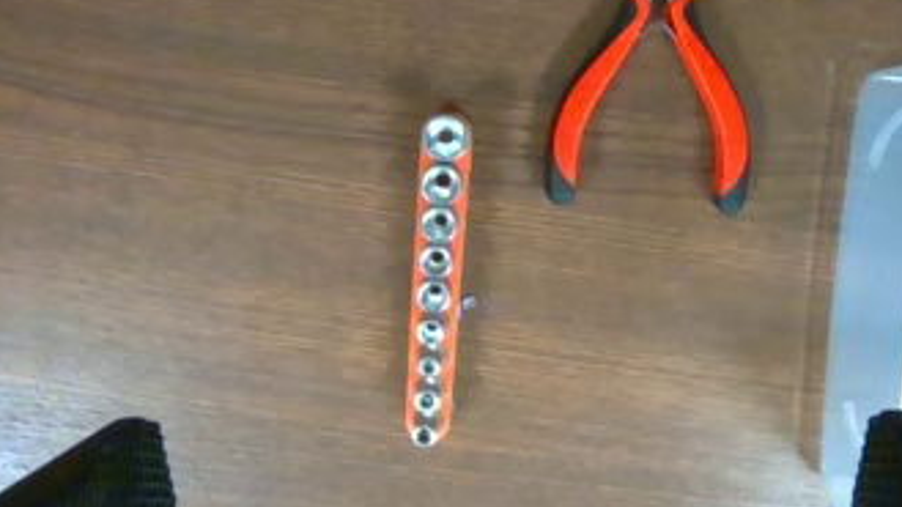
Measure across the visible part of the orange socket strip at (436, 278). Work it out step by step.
Actual size ≈ 12.2 cm
Edges: (426, 445), (447, 114)
Apparent size = sqrt((447 - 426)^2 + (445 - 114)^2) = 332 px
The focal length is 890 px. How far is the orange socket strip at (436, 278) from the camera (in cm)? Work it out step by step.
Depth = focal length * actual size / apparent size = 890 * 12.2 / 332 = 32.7 cm
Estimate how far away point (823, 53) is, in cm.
32.8
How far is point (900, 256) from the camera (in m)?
0.335
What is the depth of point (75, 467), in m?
0.079
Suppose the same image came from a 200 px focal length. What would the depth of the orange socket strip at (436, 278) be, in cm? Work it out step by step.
Depth = focal length * actual size / apparent size = 200 * 12.2 / 332 = 7.3 cm
